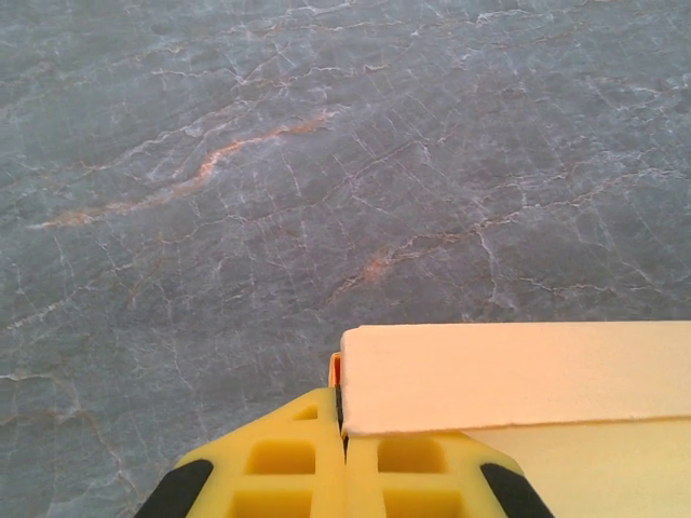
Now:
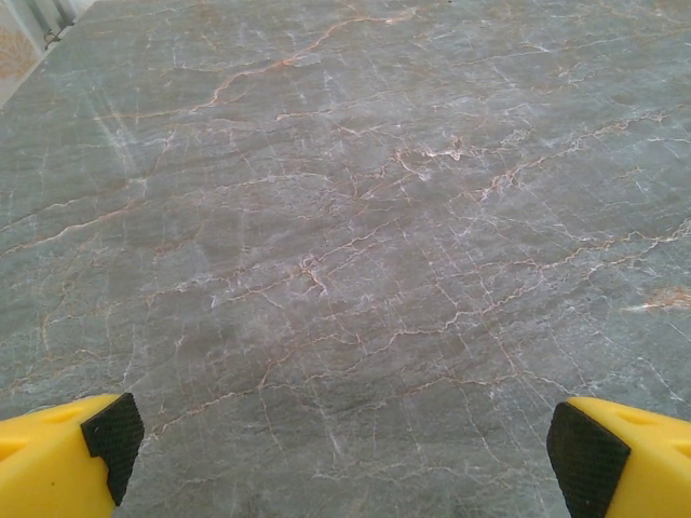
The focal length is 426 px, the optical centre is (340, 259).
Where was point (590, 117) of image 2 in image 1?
[118, 48]
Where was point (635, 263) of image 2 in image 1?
[61, 189]
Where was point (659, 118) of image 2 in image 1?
[177, 49]
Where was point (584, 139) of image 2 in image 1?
[97, 72]
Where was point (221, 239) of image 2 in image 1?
out of view
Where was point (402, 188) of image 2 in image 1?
out of view
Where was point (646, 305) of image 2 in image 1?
[46, 224]
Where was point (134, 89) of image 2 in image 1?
out of view
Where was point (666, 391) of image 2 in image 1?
[17, 287]
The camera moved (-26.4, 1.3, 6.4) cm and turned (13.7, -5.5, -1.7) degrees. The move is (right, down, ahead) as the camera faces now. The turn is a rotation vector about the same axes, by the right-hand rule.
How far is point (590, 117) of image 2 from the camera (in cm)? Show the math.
In image 1: (118, 48)
Lens distortion: small
Corrected for the turn = (118, 48) rotated by (-13.7, 5.5, 1.7) degrees = (187, 164)
Parallax in x = 187 - 590 = -403 px
Pixels from centre = 187 - 340 = -153 px
Depth = (focal length * move right - pixels from centre * move ahead) / parallax = (426 * (-26.4) - (-153) * 6.4) / (-403) = (-11246.4 - (-979.2)) / (-403) = -10267.2 / (-403) = 25.5 cm
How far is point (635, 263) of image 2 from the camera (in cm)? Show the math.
In image 1: (61, 189)
Lens distortion: small
Corrected for the turn = (61, 189) rotated by (-13.7, 5.5, 1.7) degrees = (120, 285)
Parallax in x = 120 - 635 = -515 px
Pixels from centre = 120 - 340 = -220 px
Depth = (focal length * move right - pixels from centre * move ahead) / parallax = (426 * (-26.4) - (-220) * 6.4) / (-515) = (-11246.4 - (-1408)) / (-515) = -9838.4 / (-515) = 19.1 cm
